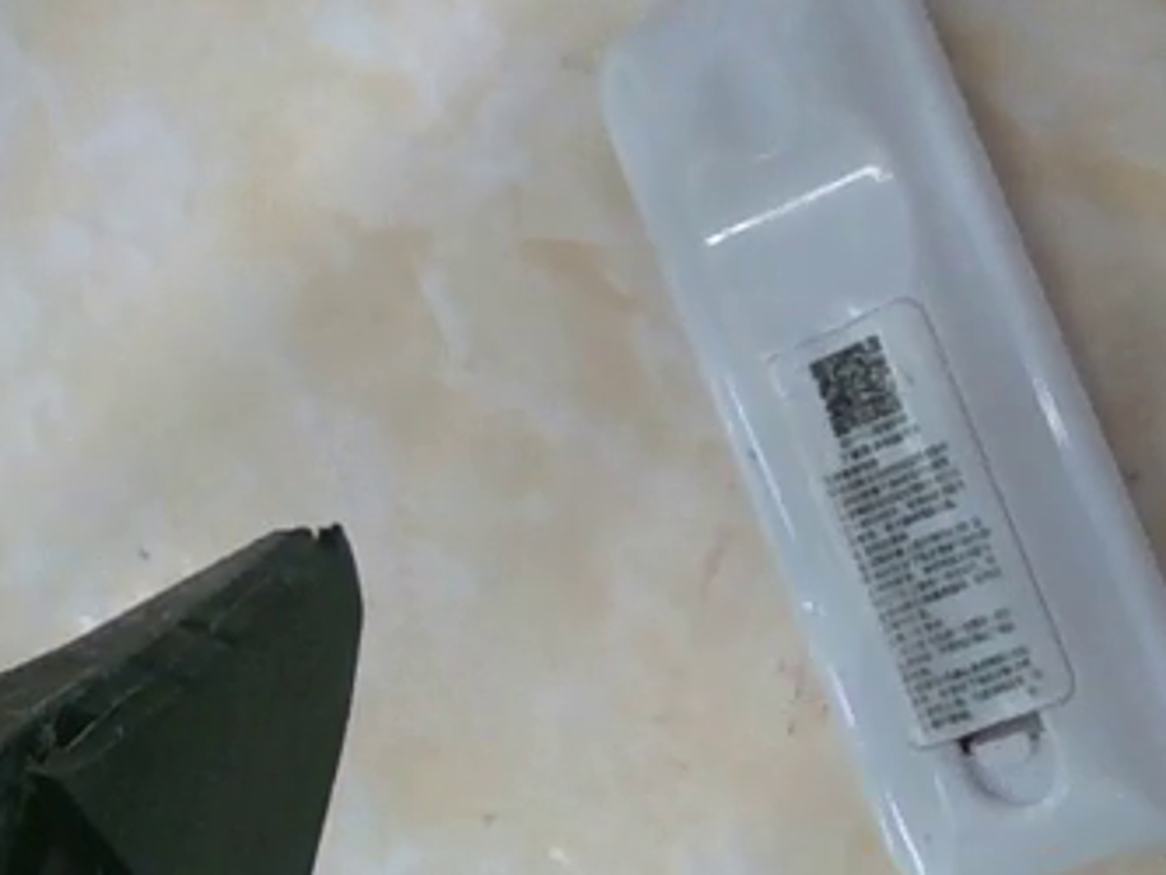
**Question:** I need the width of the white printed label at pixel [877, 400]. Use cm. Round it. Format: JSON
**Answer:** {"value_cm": 2}

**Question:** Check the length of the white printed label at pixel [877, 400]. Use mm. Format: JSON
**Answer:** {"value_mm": 55}

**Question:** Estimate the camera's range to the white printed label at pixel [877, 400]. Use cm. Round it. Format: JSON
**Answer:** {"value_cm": 20}

